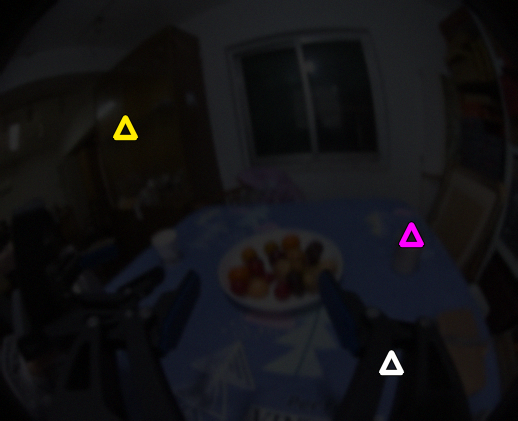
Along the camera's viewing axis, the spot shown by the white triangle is 185 millimetres out.
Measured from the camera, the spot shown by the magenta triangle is 313 millimetres away.
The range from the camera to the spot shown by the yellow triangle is 1301 millimetres.
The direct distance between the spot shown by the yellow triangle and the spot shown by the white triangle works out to 2029 millimetres.
